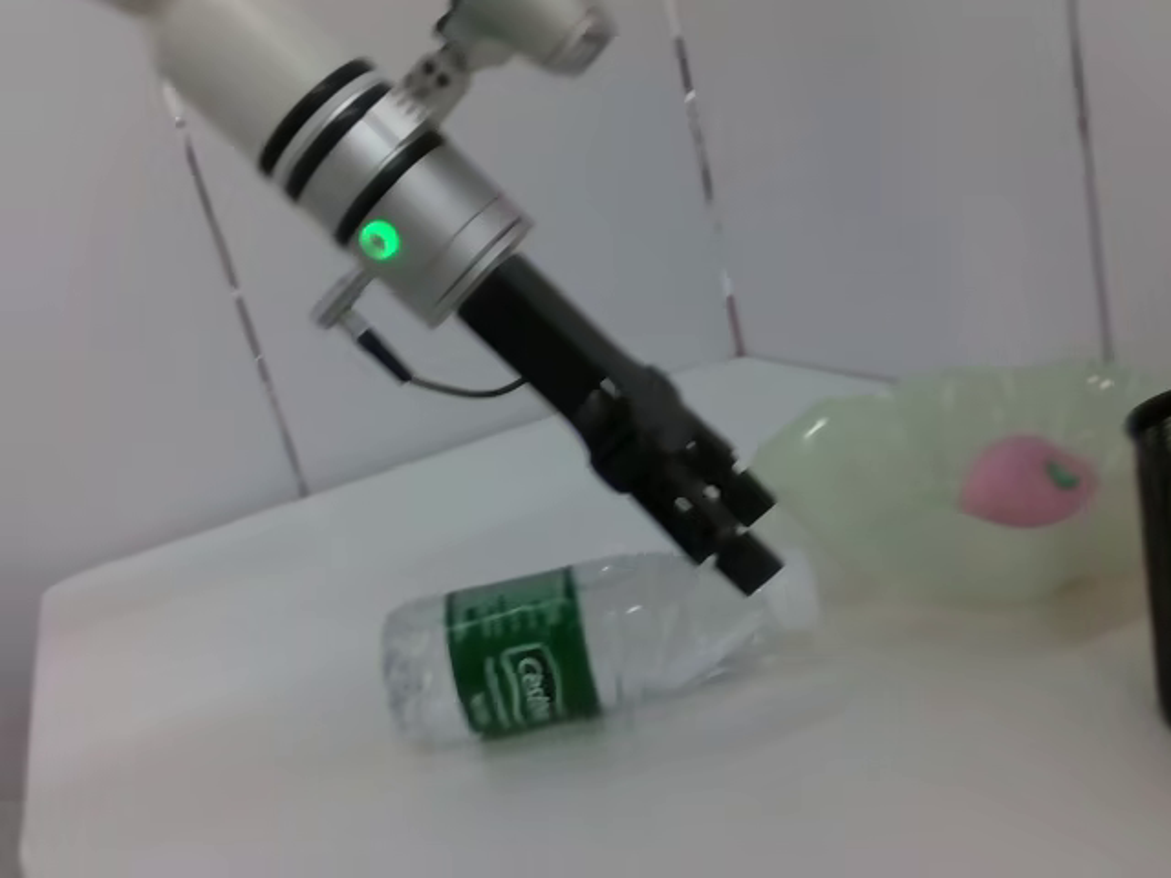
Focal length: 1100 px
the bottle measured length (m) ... 0.174
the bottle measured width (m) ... 0.060
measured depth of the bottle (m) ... 0.432
